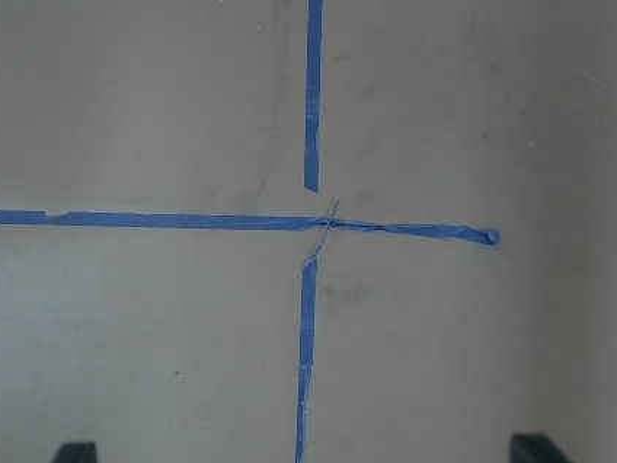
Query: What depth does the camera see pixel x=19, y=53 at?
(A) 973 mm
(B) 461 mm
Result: (B)
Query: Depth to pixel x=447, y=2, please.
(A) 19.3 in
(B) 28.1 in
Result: (A)
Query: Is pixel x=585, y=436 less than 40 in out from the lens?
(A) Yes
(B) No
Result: (A)
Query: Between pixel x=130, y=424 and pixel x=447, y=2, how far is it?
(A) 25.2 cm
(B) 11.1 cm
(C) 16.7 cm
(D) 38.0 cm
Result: (D)
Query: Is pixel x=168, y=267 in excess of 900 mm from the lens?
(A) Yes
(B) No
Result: (B)
